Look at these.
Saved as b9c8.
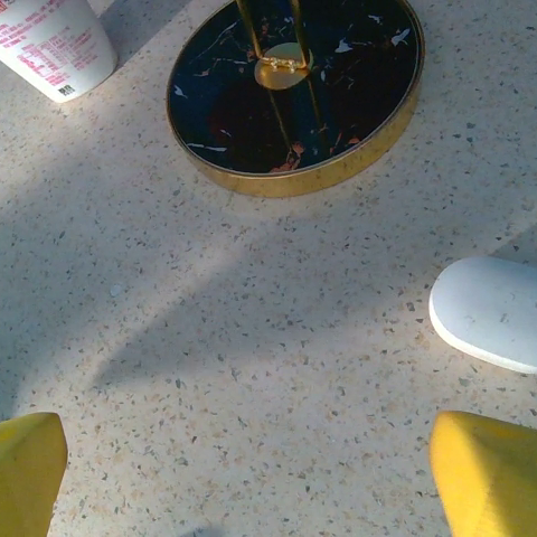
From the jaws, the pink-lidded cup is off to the left as seen in the photo.
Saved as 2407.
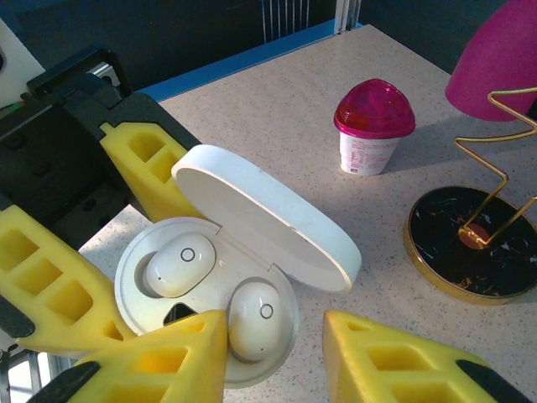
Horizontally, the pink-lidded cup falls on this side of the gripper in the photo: right
